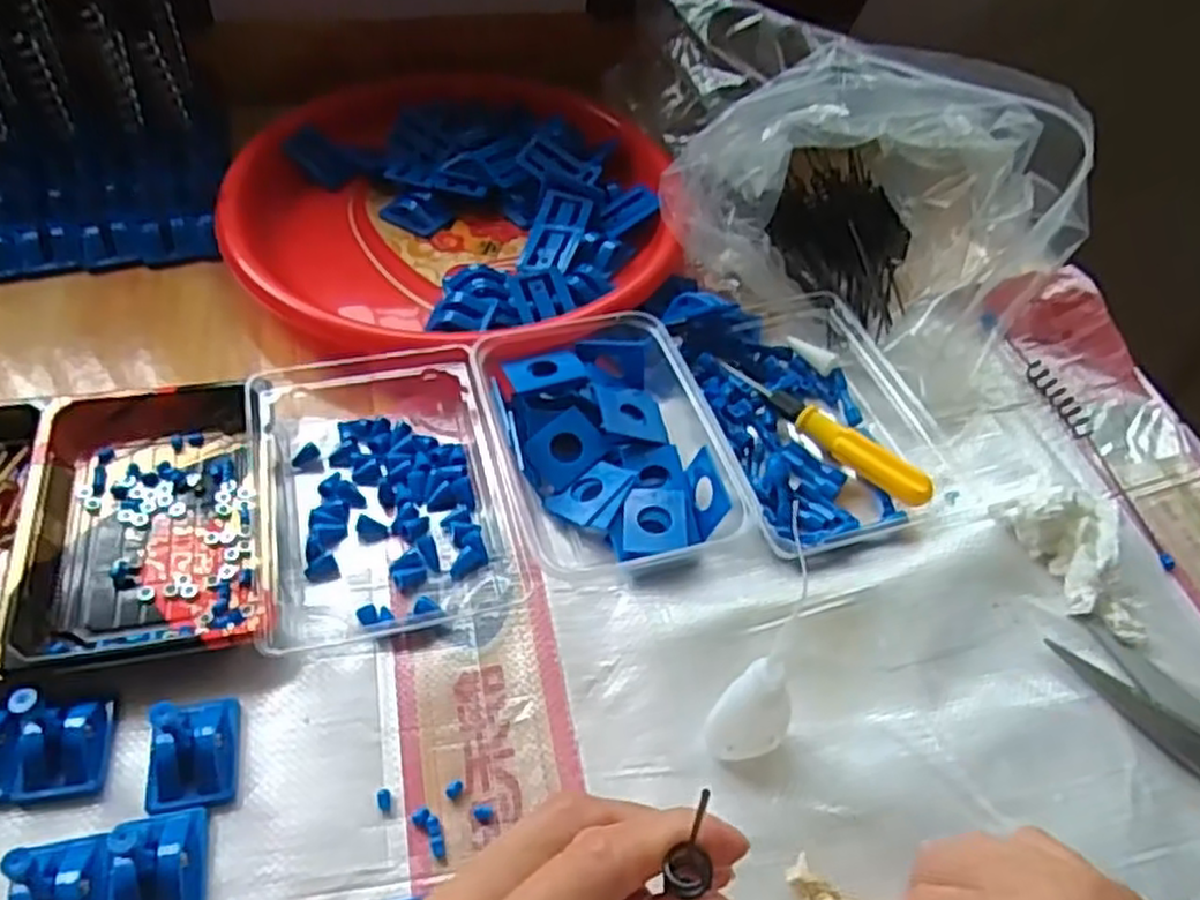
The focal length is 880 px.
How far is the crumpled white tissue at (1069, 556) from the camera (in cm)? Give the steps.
Edge pixels: (1033, 493), (1144, 642)
Actual span ≈ 9.3 cm
Span in pixels = √((1144 − 1033)² + (642 − 493)²) = 186 px
Distance from the camera = focal length × actual span ÷ span in pixels = 880 × 9.3 ÷ 186 = 44.0 cm
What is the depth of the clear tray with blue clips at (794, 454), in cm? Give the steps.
Edge pixels: (685, 284), (820, 553)
Actual span ≈ 16.9 cm
Span in pixels = √((820 − 685)² + (553 − 284)²) = 301 px
Distance from the camera = focal length × actual span ÷ span in pixels = 880 × 16.9 ÷ 301 = 49.4 cm
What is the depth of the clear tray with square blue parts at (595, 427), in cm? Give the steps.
Edge pixels: (575, 320), (649, 572)
Actual span ≈ 13.9 cm
Span in pixels = √((649 − 575)² + (572 − 320)²) = 263 px
Distance from the camera = focal length × actual span ÷ span in pixels = 880 × 13.9 ÷ 263 = 46.5 cm
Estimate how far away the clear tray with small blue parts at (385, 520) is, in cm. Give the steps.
Edge pixels: (389, 354), (387, 636)
Actual span ≈ 14.4 cm
Span in pixels = √((389 − 387)² + (636 − 354)²) = 282 px
Distance from the camera = focal length × actual span ÷ span in pixels = 880 × 14.4 ÷ 282 = 44.9 cm
